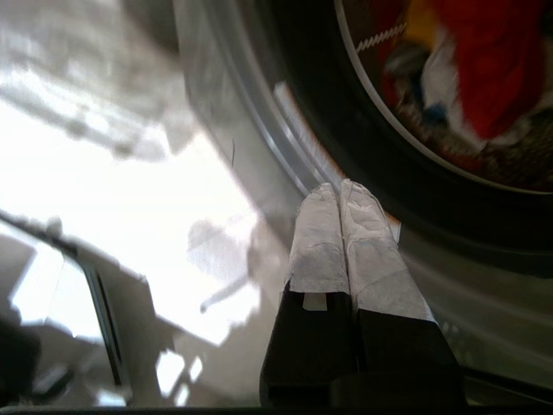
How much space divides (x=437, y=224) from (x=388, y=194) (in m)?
0.065

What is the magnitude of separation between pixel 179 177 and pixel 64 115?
24.5cm

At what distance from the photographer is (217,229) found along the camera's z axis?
752mm

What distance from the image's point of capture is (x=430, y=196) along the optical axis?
1.386 ft

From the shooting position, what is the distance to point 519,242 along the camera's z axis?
32.7 cm

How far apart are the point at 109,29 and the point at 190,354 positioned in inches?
26.22

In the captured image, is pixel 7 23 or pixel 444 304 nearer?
pixel 444 304

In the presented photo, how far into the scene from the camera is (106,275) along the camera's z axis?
709 millimetres

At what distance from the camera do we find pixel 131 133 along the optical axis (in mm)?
760

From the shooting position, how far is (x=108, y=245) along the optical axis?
28.23 inches

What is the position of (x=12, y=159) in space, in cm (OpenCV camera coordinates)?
(-48.0, -8.8, 72.3)

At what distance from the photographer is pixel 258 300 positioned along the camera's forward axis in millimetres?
750

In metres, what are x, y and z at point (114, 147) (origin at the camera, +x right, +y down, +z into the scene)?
(-0.311, -0.116, 0.751)

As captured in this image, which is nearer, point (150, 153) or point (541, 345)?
point (541, 345)

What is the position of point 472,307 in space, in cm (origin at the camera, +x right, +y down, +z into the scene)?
(21.9, 11.2, 40.0)

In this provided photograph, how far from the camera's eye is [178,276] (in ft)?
2.397

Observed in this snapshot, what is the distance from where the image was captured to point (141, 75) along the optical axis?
0.783 metres

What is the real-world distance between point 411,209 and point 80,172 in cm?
61.5

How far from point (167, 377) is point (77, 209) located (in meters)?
0.351

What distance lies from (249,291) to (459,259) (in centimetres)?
44.7

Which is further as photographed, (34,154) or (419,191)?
(34,154)
